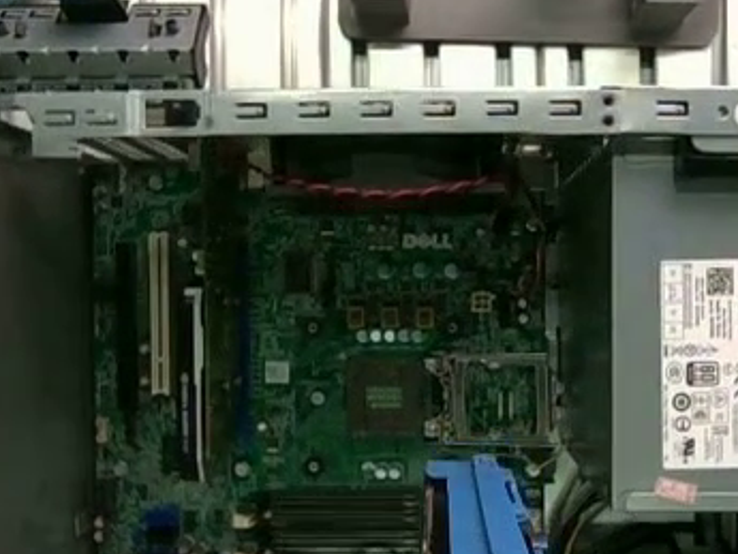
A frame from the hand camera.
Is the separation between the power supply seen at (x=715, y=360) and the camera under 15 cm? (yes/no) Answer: No.
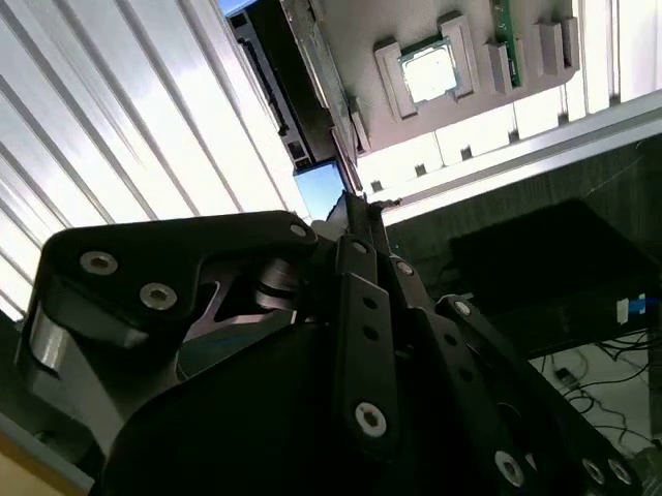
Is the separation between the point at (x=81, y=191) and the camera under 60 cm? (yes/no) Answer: Yes.
